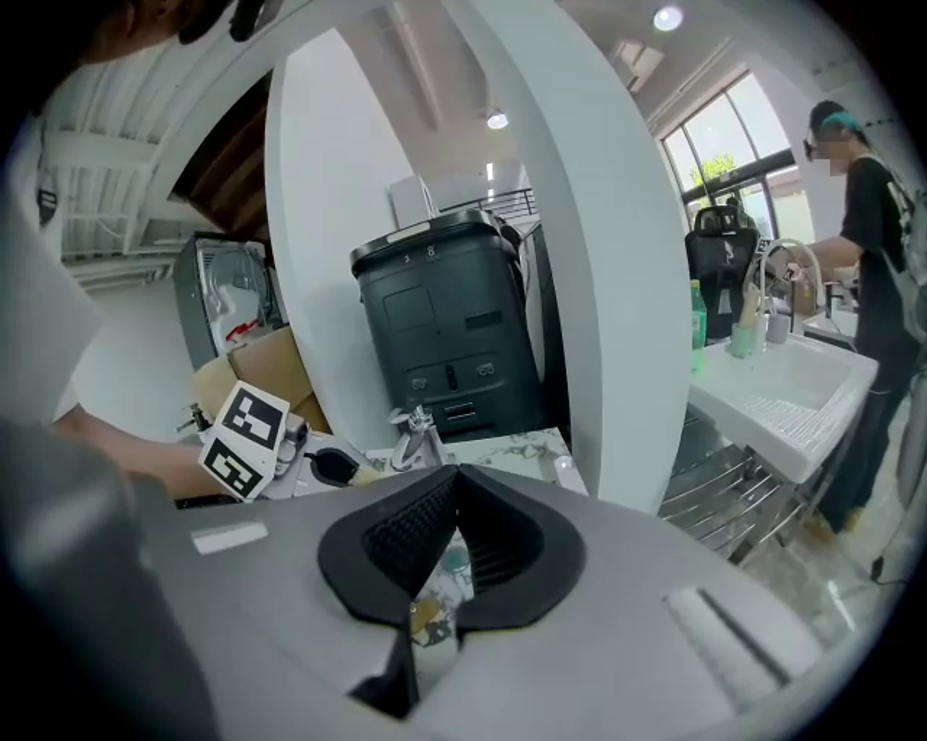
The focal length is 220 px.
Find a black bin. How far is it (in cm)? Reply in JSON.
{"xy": [442, 326], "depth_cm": 67.2}
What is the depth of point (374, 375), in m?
0.96
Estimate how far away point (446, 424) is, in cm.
75.7
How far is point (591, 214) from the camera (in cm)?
27.6
